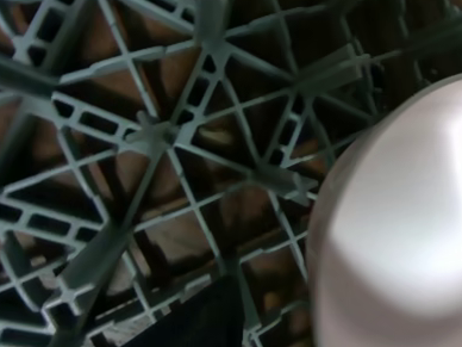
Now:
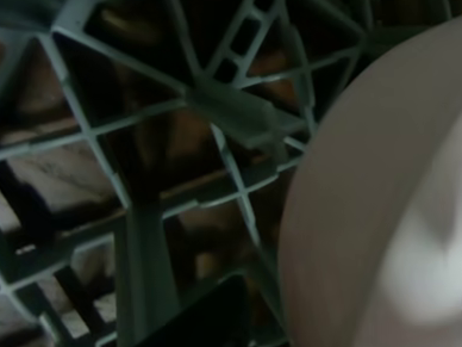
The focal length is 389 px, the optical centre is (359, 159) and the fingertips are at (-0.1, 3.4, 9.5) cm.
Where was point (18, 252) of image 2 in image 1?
[152, 291]
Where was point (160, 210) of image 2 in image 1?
[238, 257]
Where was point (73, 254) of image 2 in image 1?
[185, 289]
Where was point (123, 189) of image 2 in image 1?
[214, 243]
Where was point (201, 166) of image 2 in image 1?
[263, 225]
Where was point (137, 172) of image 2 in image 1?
[221, 232]
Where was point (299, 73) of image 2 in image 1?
[325, 152]
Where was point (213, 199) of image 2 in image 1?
[273, 246]
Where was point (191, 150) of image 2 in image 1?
[255, 215]
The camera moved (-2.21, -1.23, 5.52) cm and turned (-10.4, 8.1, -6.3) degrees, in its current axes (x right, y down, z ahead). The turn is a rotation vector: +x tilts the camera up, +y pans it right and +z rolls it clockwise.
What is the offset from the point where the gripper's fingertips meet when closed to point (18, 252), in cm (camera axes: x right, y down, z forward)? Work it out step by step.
Same point in image 1: (152, 291)
Lens distortion: small
With the camera's turn undone = (152, 291) rotated by (10.4, -8.1, 6.3) degrees = (75, 197)
Disparity in x = 75 - 18 = 57 px
Pixels from centre = 75 - 359 = -284 px
Depth = (focal length * move right - pixels from centre * move ahead) / disparity = (389 * (-2.21) - (-284) * 5.52) / 57 = (-859.69 - (-1567.68)) / 57 = 707.99 / 57 = 12.4 cm
Right of the camera = (x - centre x) * depth / focal length = (18 - 359) * 12.4 / 389 = -10.9 cm
Down from the camera = (y - centre y) * depth / focal length = (252 - 159) * 12.4 / 389 = 3.0 cm
From the fingertips = (right, down, depth) - fingertips = (-10.9, 3.0, 12.4) - (-0.1, 3.4, 9.5) = (-10.8, -0.4, 2.9) cm
Between the fingers? no
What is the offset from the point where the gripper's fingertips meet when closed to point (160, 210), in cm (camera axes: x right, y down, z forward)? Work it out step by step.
Same point in image 1: (238, 257)
Lens distortion: small
With the camera's turn undone = (238, 257) rotated by (10.4, -8.1, 6.3) degrees = (172, 171)
Disparity in y = 171 - 210 = -39 px
Pixels from centre = 171 - 159 = 12 px
Depth = (focal length * move down - pixels from centre * move ahead) / disparity = (389 * (-1.23) - 12 * 5.52) / (-39) = (-478.47 - 66.24) / (-39) = -544.71 / (-39) = 14.0 cm
Right of the camera = (x - centre x) * depth / focal length = (160 - 359) * 14.0 / 389 = -7.2 cm
Down from the camera = (y - centre y) * depth / focal length = (210 - 159) * 14.0 / 389 = 1.8 cm
From the fingertips = (right, down, depth) - fingertips = (-7.2, 1.8, 14.0) - (-0.1, 3.4, 9.5) = (-7.1, -1.6, 4.5) cm
Between the fingers? no
